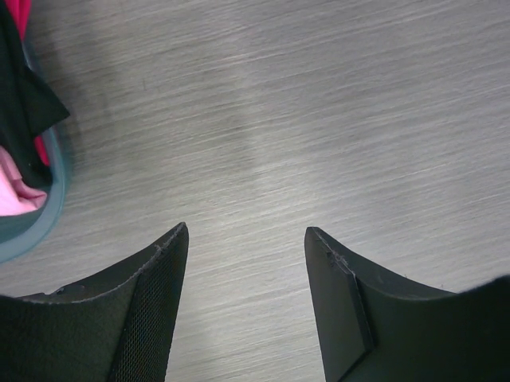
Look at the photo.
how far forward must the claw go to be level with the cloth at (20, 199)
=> 7.7 cm more.
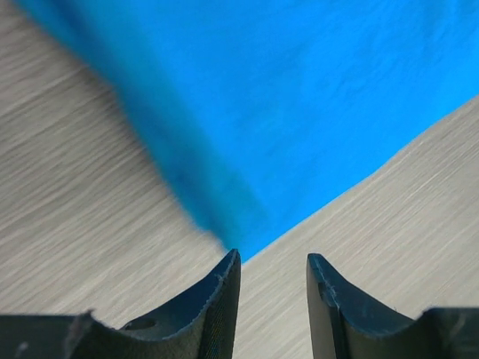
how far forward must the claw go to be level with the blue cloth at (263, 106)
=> 7.9 cm more.
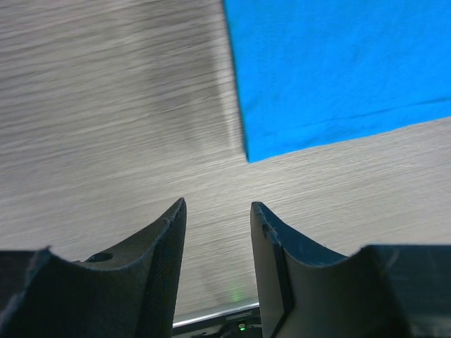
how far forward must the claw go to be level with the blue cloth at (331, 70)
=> 5.8 cm more.
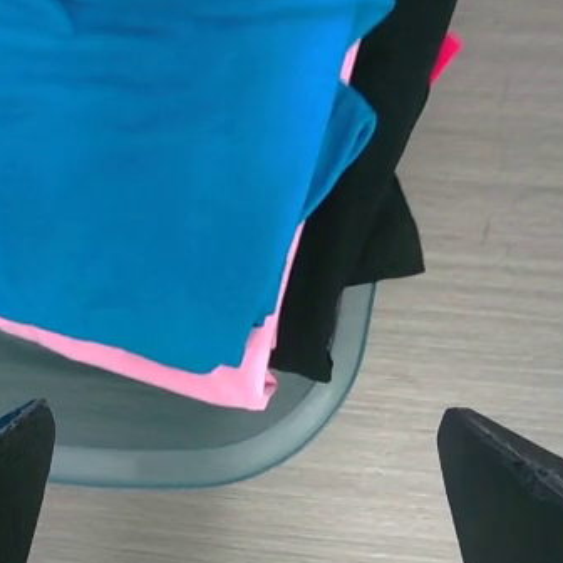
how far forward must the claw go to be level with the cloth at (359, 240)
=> 11.0 cm more.
